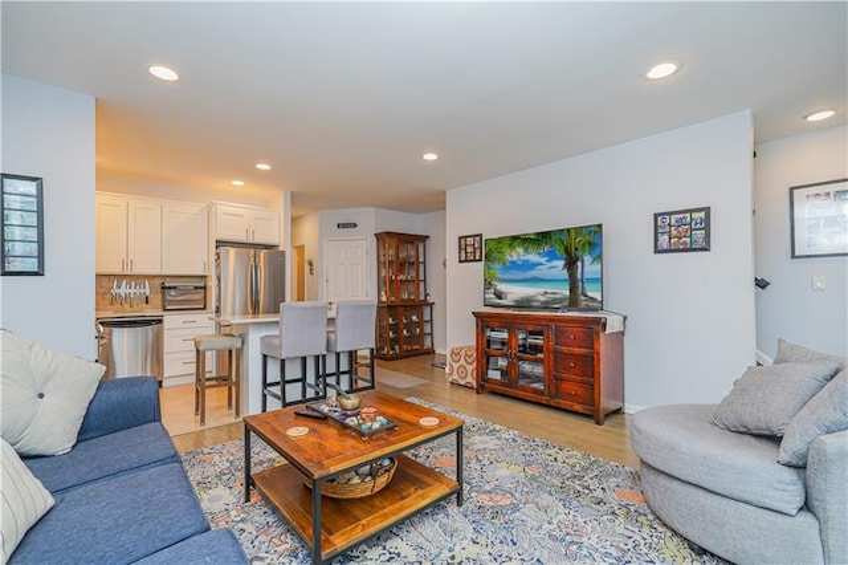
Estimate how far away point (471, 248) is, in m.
5.05
